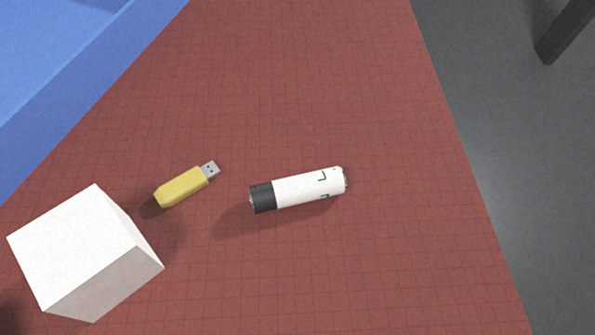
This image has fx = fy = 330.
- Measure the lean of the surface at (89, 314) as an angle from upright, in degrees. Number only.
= 0
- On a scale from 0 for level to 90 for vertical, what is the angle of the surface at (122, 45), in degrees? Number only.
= 90
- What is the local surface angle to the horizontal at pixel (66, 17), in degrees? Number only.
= 0
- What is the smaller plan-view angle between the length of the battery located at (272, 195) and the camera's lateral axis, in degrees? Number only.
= 15
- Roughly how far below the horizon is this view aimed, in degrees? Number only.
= 59
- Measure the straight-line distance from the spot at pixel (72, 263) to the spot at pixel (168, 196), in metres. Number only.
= 0.077
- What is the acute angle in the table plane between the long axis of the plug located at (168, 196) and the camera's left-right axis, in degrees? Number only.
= 37
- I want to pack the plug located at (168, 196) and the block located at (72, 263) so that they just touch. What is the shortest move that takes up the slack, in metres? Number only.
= 0.022
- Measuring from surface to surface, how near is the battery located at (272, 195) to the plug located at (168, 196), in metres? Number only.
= 0.029
